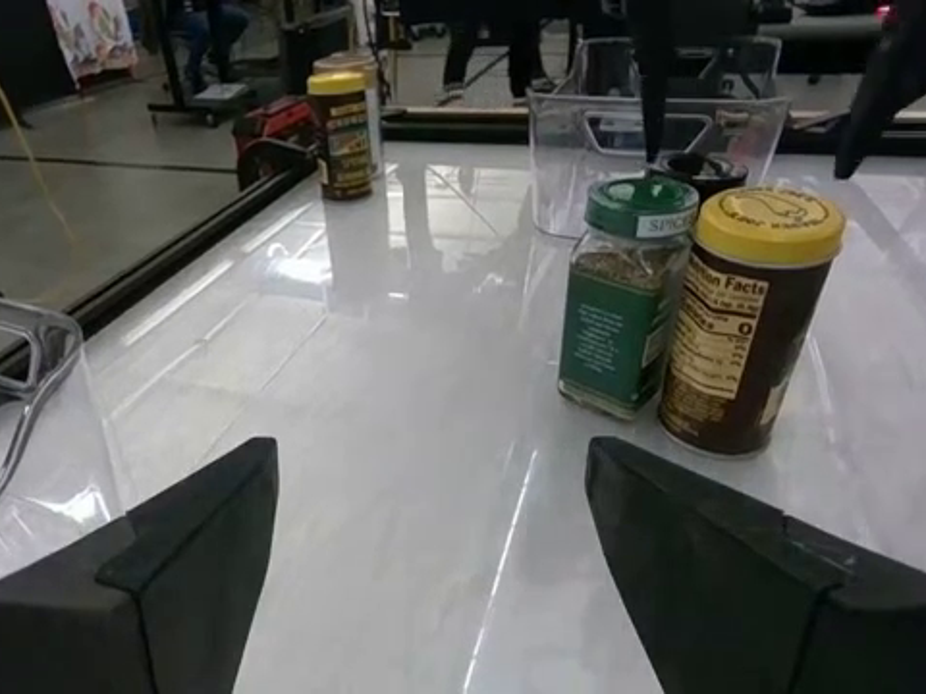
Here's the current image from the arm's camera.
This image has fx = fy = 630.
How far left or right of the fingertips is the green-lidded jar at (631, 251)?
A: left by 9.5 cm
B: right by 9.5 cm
B: right by 9.5 cm
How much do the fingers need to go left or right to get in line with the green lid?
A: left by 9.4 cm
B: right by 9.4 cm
B: right by 9.4 cm
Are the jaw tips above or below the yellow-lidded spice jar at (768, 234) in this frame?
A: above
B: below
B: below
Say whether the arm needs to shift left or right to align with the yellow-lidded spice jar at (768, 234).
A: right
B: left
A: right
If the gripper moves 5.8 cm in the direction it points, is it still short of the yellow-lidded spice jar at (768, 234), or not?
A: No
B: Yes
B: Yes
